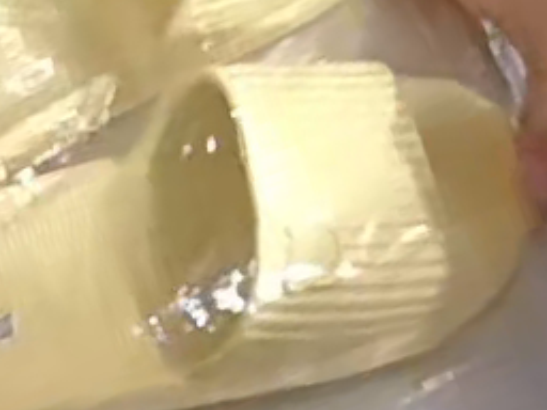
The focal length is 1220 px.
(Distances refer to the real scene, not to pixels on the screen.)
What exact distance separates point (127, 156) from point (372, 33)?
0.12 metres

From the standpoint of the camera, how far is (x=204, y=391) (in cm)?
39.6

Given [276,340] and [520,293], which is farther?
[520,293]

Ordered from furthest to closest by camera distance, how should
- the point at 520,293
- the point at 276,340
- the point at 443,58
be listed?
the point at 443,58 > the point at 520,293 > the point at 276,340

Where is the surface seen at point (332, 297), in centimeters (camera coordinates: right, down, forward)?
(1.9, 3.0, 39.2)

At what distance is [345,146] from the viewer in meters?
0.41

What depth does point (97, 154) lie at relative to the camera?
42.7 cm

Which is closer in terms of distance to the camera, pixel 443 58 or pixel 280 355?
pixel 280 355

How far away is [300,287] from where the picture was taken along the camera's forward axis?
38.6 centimetres

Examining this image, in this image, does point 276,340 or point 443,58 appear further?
point 443,58

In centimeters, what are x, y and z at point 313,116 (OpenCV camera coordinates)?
(1.3, -3.0, 40.6)

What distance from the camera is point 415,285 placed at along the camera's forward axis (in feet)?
1.34

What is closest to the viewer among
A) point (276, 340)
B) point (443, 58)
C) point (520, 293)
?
point (276, 340)

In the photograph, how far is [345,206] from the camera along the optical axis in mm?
399

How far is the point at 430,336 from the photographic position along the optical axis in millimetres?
419

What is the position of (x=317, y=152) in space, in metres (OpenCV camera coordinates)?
(0.014, -0.017, 0.402)

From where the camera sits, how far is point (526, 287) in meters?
0.43

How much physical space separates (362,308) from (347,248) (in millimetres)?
21

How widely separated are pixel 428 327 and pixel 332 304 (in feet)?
0.14

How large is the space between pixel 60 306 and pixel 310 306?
0.297 feet

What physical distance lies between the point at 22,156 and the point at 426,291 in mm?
143

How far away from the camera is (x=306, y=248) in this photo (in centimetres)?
38.7

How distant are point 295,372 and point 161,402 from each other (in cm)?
4.5
